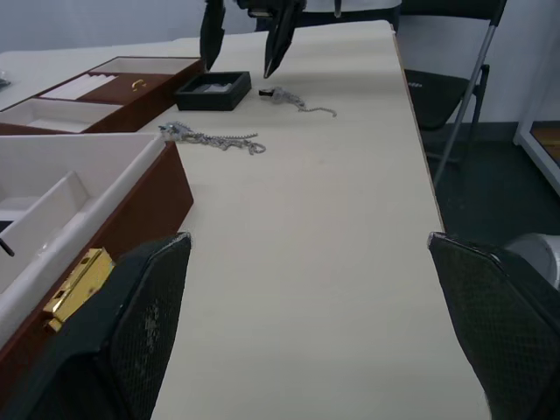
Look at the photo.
<question>Please identify which of the point at x=465, y=277 and the point at x=267, y=104 is nearest the camera.</question>
<answer>the point at x=465, y=277</answer>
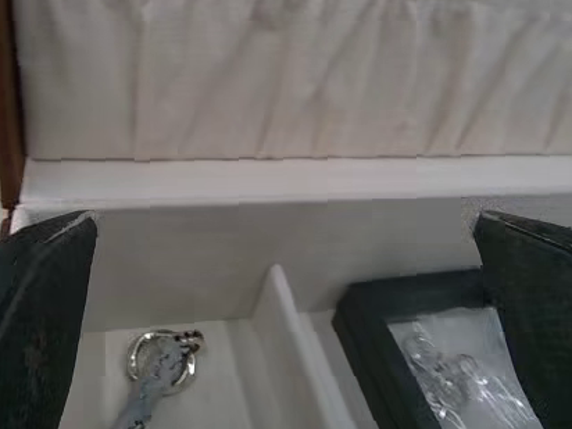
<question>Please identify which of the point at x=562, y=300 and the point at x=175, y=381 is nearest the camera.</question>
<answer>the point at x=562, y=300</answer>
